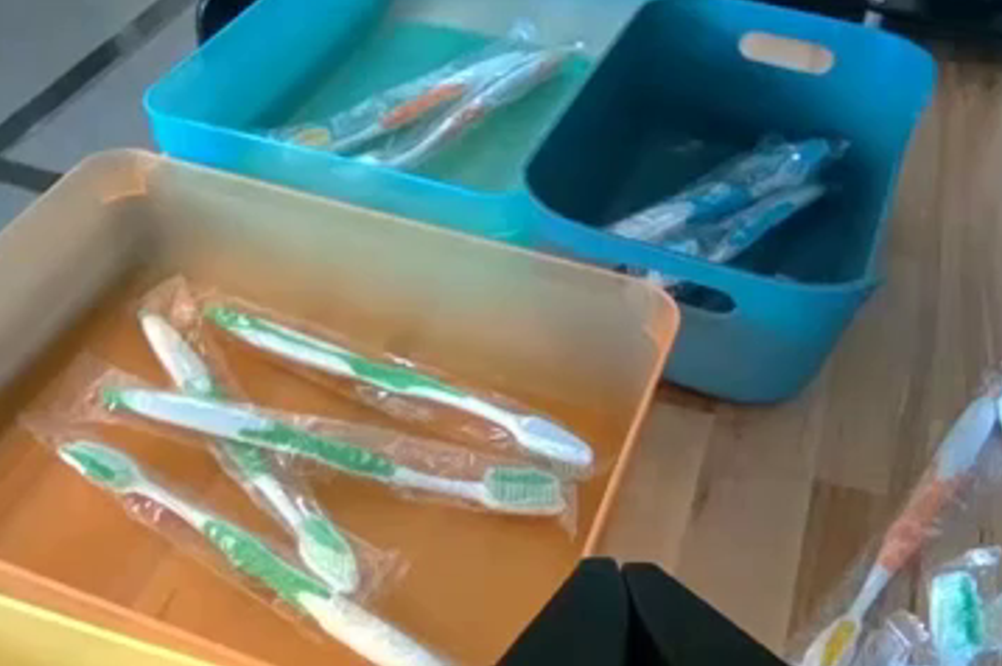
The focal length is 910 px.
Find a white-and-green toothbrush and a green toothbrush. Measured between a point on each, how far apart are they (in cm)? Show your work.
White-and-green toothbrush: pixel (326, 552), depth ≈ 31.8 cm
Green toothbrush: pixel (513, 491), depth ≈ 33.8 cm
Gap in the image plane ≈ 6.8 cm
Depth gap = 33.8 − 31.8 = 2.0 cm
Total distance = √(gap in the image plane² + depth gap²) = √(6.8² + 2.0²) = 7.1 cm
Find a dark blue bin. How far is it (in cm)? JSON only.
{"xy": [681, 102], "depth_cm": 48.2}
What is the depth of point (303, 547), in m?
0.322
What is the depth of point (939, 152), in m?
0.511
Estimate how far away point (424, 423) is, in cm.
36.3
